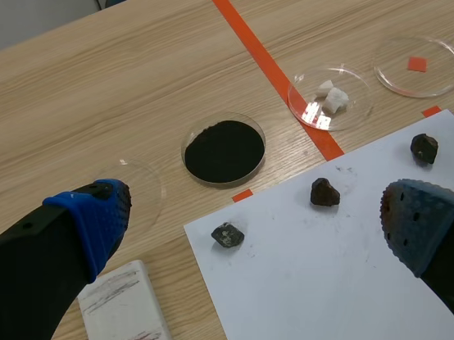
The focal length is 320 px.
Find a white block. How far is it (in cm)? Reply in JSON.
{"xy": [336, 101], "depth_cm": 33.7}
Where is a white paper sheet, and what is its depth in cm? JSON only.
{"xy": [320, 308], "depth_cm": 26.1}
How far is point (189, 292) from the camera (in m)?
0.280
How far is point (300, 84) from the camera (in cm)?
37.0
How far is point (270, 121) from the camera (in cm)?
35.2
